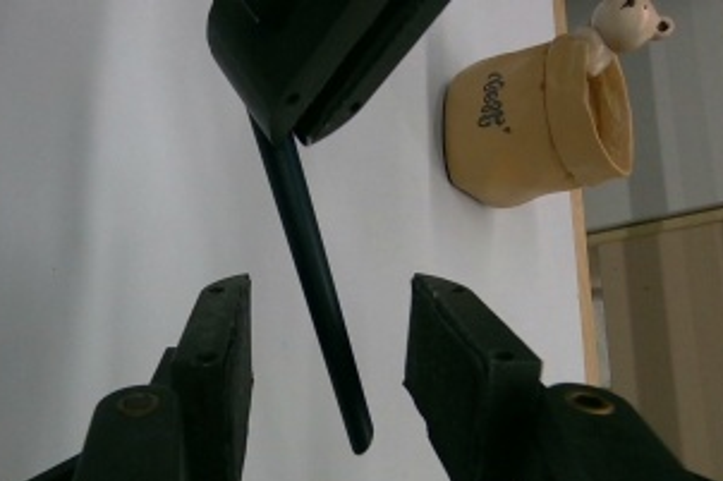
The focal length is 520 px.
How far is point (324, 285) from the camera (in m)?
0.102
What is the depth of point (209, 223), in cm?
18.0
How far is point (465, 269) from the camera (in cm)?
29.5
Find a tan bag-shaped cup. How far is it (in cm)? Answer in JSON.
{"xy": [537, 118], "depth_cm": 25.3}
